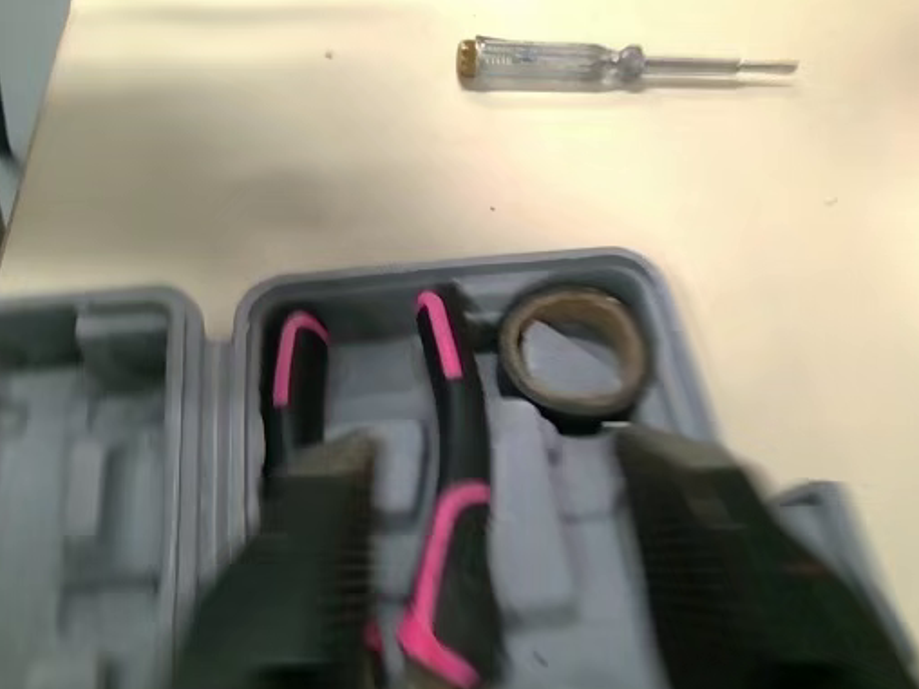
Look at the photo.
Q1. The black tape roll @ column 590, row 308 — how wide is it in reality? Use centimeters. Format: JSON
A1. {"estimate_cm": 4.2}

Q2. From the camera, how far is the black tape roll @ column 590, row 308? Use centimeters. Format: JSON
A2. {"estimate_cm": 20.2}

